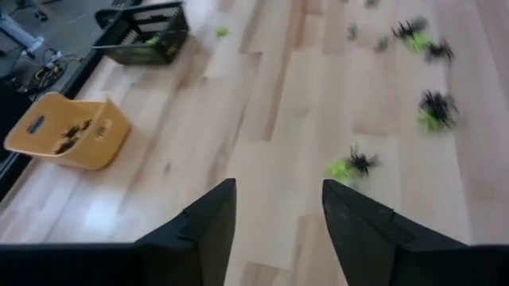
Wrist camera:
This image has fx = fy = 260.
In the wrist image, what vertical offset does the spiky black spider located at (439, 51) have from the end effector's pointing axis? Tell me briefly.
About 57 millimeters up.
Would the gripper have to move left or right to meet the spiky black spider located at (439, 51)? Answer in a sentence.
That's right.
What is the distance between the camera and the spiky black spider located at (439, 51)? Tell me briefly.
About 285 millimeters from the camera.
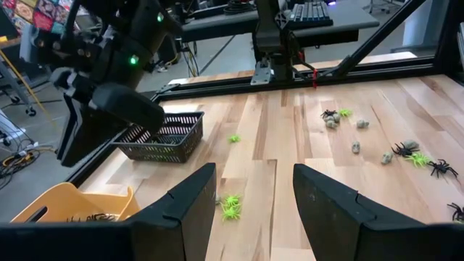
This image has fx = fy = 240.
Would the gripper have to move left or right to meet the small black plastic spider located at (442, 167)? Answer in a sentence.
That's right.
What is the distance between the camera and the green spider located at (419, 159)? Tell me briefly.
About 330 millimeters from the camera.
